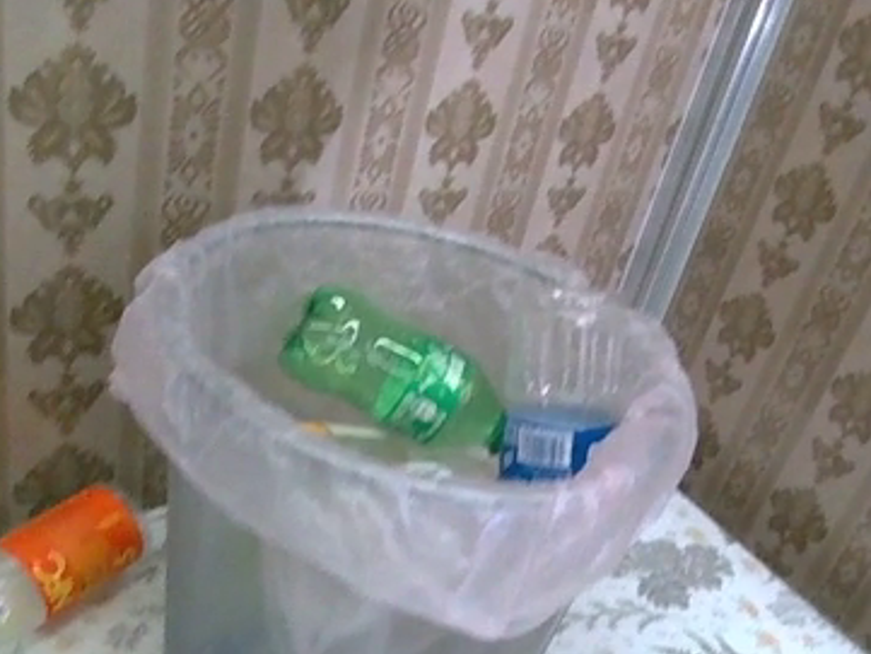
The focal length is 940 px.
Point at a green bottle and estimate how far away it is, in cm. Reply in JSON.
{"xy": [406, 377], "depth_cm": 53.8}
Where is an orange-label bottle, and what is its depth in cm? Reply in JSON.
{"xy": [73, 546], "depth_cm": 57.8}
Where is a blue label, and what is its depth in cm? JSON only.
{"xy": [551, 442], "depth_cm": 49.1}
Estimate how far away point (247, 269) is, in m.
0.506
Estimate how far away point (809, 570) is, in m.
0.928
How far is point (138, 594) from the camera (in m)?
0.632
